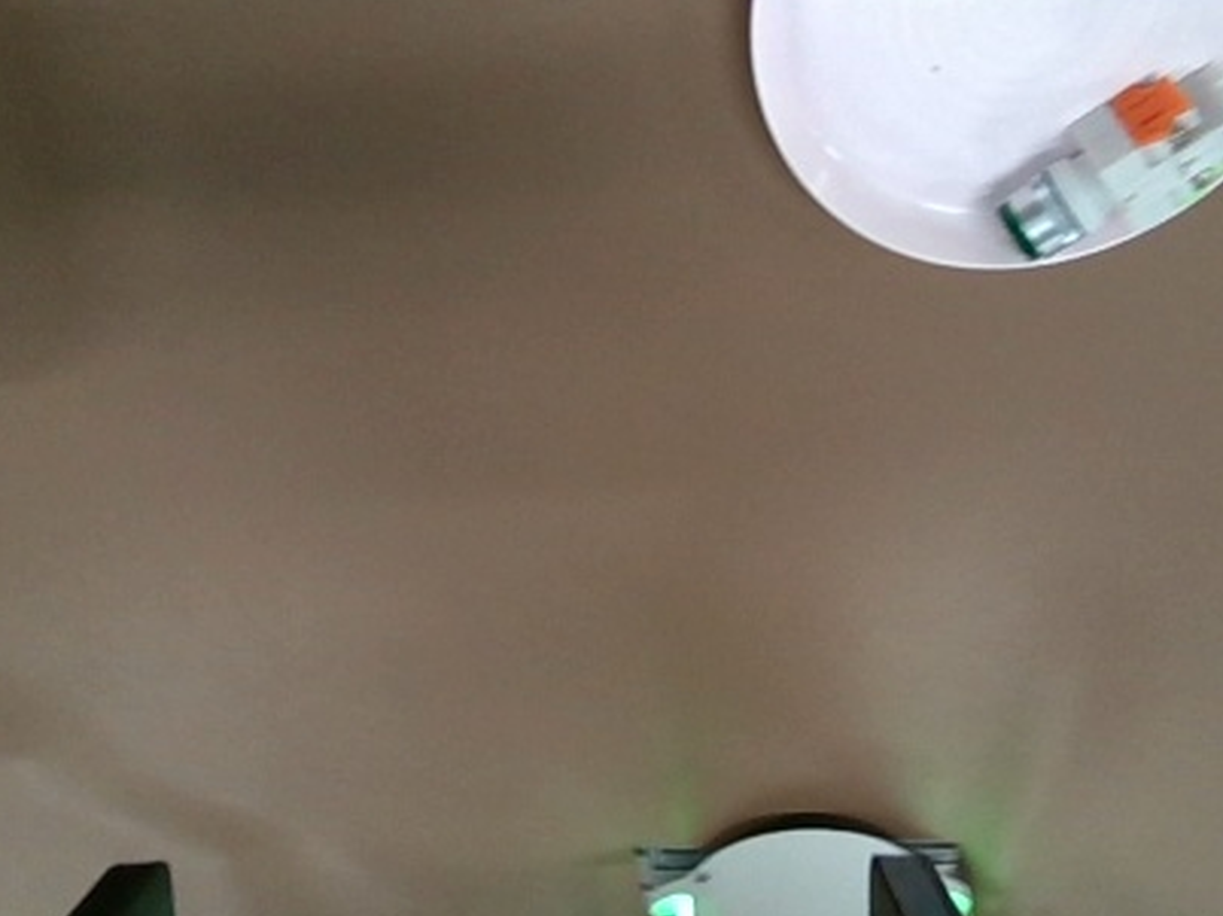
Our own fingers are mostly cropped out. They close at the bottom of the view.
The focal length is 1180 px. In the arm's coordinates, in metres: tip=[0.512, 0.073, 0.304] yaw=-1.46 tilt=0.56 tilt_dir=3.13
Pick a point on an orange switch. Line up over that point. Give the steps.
Orange switch: pixel (1151, 104)
Spot straight below the gripper: (620, 69)
Offset right in the image ≈ 0.176 m
Offset up in the image ≈ -0.002 m
Image right, in the arm's axes = (cos(yaw), sin(yaw)) = (cos(-1.46), sin(-1.46)) = (0.111, -0.994)
Image up, in the arm's axes = (-sin(yaw), cos(yaw)) = (0.994, 0.111)
Move = offset right * image right + offset up * image up = 0.176 * (0.111, -0.994) + (-0.002) * (0.994, 0.111) = (0.018, -0.175) m
Goal = tip + move = (0.512, 0.073) + (0.018, -0.175) = (0.530, -0.102) m
Distance to move = sqrt(0.018^2 + (-0.175)^2) = 0.176 m
Already lined up (within 0.02 m)? 0.176 >= 0.02, so no
